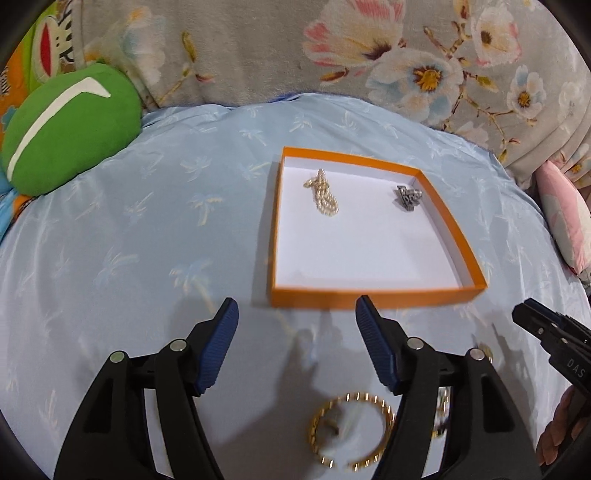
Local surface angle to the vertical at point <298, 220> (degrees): 89
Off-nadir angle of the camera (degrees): 42
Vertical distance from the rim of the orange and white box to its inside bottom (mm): 29
